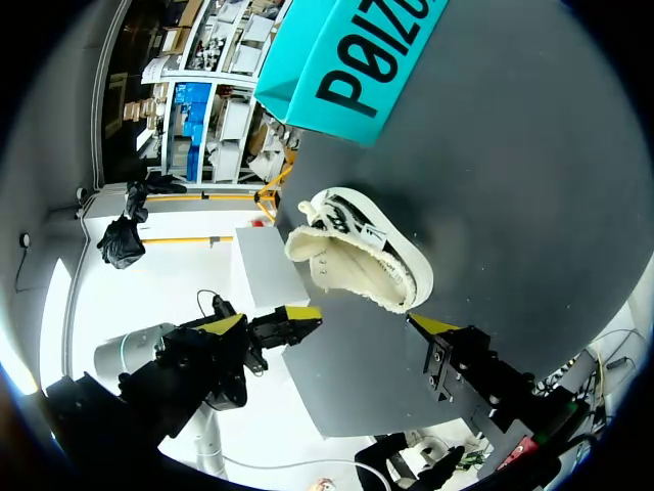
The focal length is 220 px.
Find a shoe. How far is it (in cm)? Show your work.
Position in the image: (358, 257)
Edge pixels: (325, 290), (390, 223)
Size in pixels = sqrt((390 - 325)^2 + (290 - 223)^2) = 93 px
Real size: about 12.4 cm
Depth = focal length * real size / size in pixels = 220 * 12.4 / 93 = 29.3 cm
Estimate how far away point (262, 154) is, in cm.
225.1
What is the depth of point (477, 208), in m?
0.195
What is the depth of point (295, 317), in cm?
22.4
